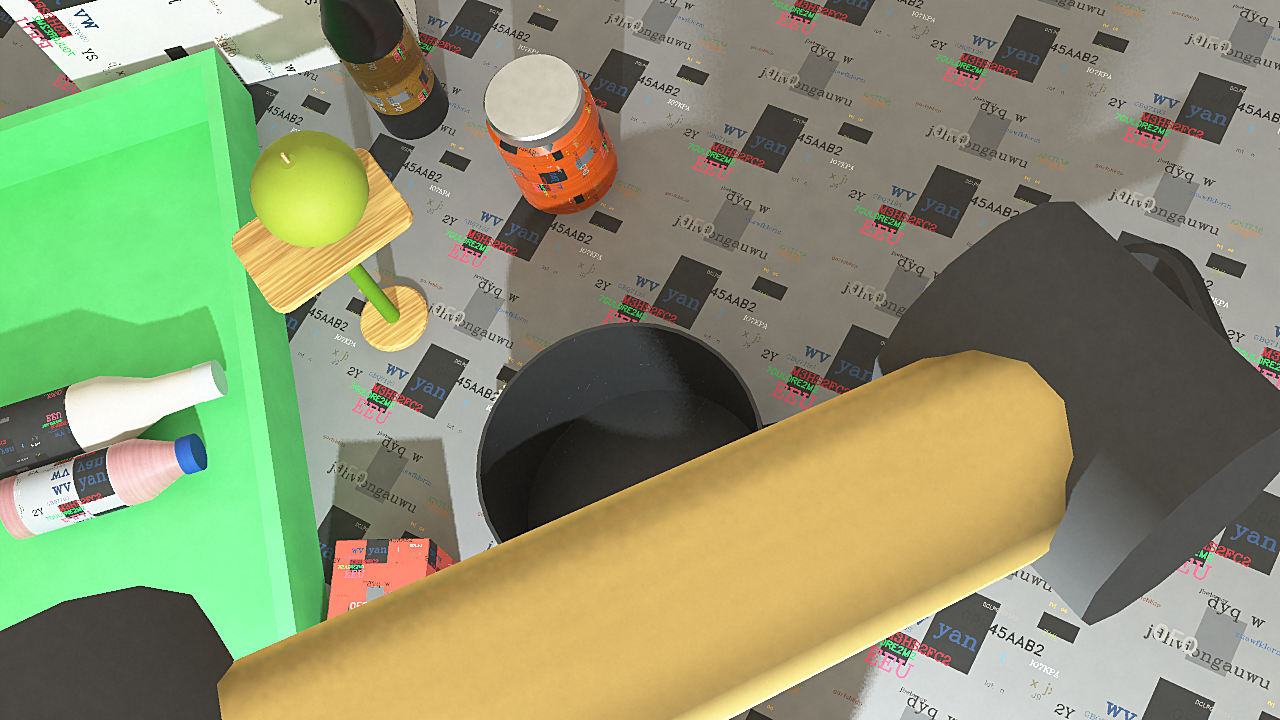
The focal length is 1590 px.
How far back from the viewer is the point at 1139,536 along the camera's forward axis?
1.685 feet

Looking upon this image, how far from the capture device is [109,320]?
1341 millimetres

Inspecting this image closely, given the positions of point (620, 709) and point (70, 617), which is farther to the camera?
point (620, 709)

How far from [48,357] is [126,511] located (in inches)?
6.68

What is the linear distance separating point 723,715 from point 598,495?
69.5 cm

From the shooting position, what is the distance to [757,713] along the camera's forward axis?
1.100 meters

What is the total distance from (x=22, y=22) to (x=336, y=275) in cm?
40.0

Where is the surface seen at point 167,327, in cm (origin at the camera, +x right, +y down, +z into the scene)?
(-39.5, -2.7, 132.6)

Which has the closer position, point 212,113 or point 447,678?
point 447,678

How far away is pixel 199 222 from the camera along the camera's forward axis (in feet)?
4.470

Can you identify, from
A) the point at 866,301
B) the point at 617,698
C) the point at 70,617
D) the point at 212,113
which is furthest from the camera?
the point at 212,113

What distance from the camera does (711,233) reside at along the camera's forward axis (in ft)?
4.128

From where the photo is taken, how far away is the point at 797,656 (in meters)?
0.494

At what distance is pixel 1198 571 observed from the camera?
1077mm

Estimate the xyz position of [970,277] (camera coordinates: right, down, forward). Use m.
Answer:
(0.115, -0.029, 0.553)

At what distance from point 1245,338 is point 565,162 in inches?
20.32

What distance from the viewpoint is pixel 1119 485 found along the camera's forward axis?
0.518 m
